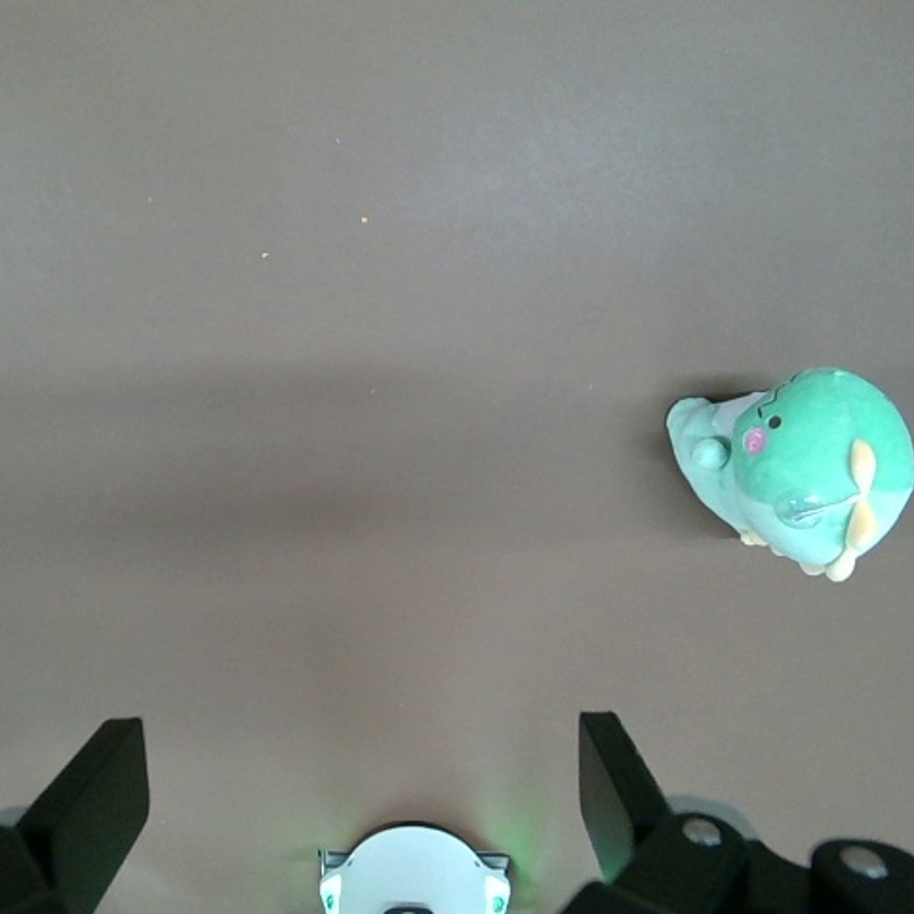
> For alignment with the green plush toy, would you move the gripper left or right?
right
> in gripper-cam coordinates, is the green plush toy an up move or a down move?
up
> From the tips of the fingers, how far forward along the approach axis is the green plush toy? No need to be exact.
0.27 metres
